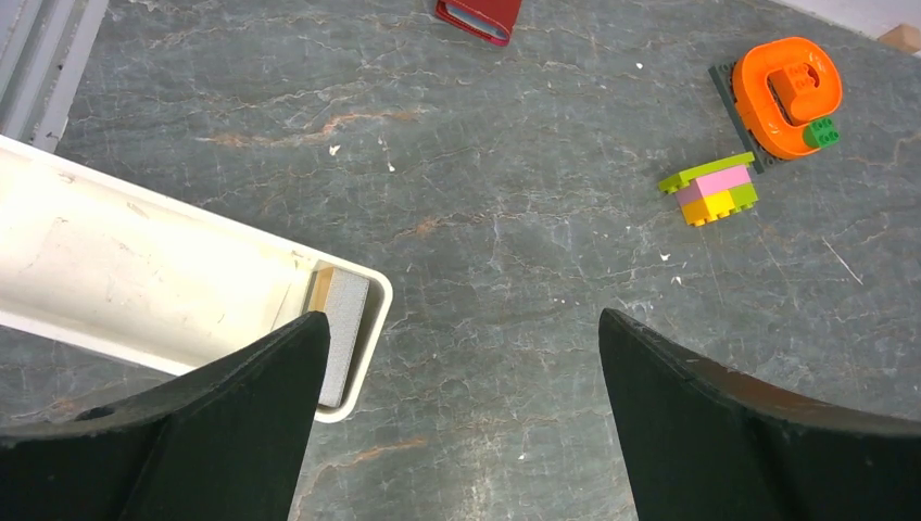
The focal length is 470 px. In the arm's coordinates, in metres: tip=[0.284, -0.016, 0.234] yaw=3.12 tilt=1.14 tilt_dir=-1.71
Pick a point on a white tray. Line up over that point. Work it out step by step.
White tray: at (142, 279)
Where the gripper would land: (390, 353)
Error right in the picture ≈ -0.173 m
Error up in the picture ≈ 0.048 m
Picture right, in the arm's axes = (cos(yaw), sin(yaw)) = (cos(3.12), sin(3.12)) = (-1.000, 0.022)
Picture up, in the arm's axes = (-sin(yaw), cos(yaw)) = (-0.022, -1.000)
Move = error right × picture right + error up × picture up = -0.173 × (-1.000, 0.022) + 0.048 × (-0.022, -1.000) = (0.172, -0.052) m
Target = tip + move = (0.284, -0.016) + (0.172, -0.052) = (0.456, -0.068) m
Distance to move = √(0.172² + (-0.052)²) = 0.180 m
Lined up to begin with (within 0.02 m)? 0.180 ≥ 0.02, so no
